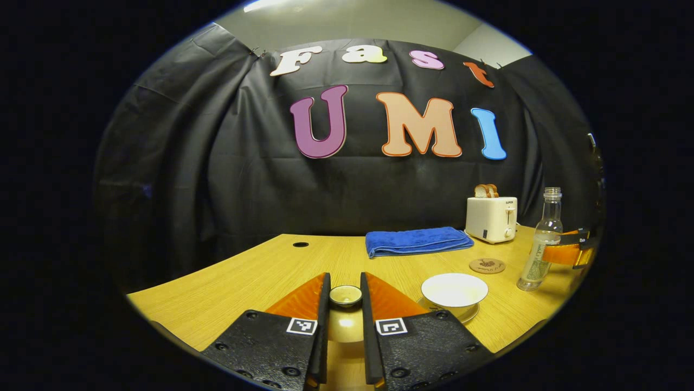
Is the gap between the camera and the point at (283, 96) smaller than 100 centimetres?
Yep
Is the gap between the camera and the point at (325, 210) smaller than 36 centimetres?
Nope
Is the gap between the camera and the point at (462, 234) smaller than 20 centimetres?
Nope
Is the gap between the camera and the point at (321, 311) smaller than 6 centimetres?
Nope
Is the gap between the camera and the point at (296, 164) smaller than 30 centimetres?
Nope
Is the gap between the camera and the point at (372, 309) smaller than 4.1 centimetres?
Nope
